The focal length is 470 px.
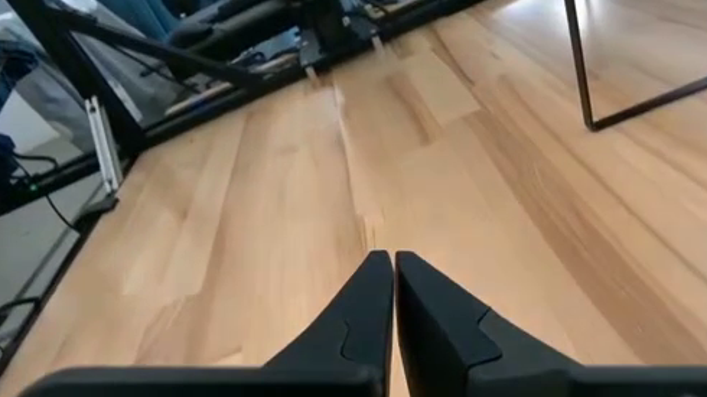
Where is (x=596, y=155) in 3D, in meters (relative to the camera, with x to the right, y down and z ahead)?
(0.167, -0.030, 0.320)

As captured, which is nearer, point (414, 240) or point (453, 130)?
point (414, 240)

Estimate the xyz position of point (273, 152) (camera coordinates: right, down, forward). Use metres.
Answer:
(-0.093, -0.054, 0.543)

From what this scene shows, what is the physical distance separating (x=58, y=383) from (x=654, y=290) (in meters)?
0.259

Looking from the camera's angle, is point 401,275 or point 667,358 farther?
point 667,358

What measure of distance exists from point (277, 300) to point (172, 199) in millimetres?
276

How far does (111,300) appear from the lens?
1.392 ft

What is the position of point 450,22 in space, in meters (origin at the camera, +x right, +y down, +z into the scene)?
(0.137, -0.247, 0.652)

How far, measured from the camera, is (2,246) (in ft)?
10.110

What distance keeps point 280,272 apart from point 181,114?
19.95 inches

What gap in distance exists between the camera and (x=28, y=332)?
0.443 m

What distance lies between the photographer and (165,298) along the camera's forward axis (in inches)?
15.51

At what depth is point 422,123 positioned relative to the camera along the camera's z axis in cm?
45.5

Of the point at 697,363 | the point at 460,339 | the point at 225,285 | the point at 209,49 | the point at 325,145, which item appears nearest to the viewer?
the point at 460,339

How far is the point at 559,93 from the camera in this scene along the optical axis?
1.307 ft

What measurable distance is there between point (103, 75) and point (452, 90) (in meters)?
0.538

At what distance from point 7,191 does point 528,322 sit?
86.5cm

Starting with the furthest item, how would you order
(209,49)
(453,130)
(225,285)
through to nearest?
(209,49), (453,130), (225,285)

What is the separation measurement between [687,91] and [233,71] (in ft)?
1.883

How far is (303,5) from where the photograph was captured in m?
0.682

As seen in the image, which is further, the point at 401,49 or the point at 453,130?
the point at 401,49

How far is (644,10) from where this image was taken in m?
0.455

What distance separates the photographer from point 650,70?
37.3cm
